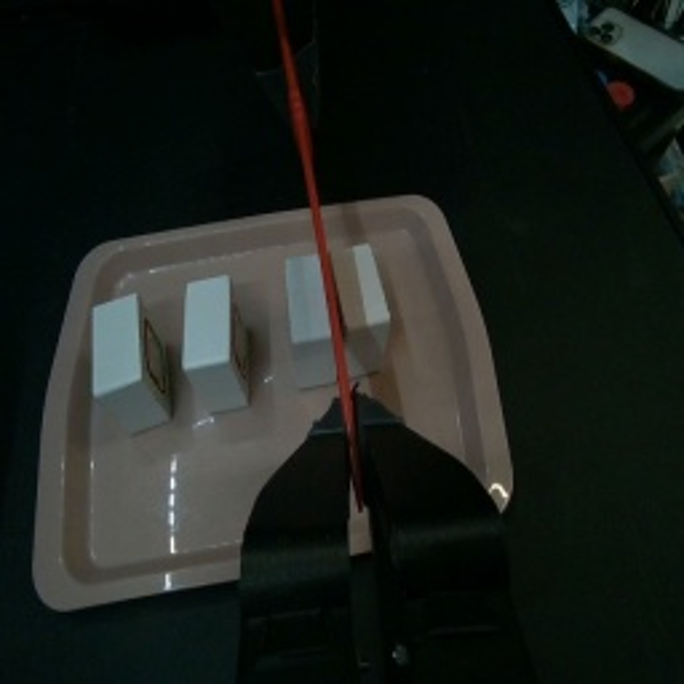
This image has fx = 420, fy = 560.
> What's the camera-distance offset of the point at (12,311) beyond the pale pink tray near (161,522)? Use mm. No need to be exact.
roughly 42 mm
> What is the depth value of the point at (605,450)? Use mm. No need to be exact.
roughly 194 mm
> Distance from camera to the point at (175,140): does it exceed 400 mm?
no
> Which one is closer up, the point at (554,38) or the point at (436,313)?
the point at (436,313)
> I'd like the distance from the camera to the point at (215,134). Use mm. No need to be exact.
roughly 274 mm
